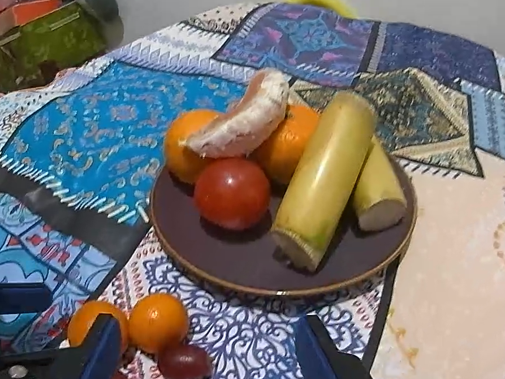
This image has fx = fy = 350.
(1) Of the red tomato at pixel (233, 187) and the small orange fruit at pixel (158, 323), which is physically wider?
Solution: red tomato
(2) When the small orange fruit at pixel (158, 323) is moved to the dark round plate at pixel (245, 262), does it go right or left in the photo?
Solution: right
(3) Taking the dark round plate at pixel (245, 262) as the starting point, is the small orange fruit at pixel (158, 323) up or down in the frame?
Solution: down
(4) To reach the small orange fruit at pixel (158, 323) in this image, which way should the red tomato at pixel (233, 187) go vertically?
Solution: down
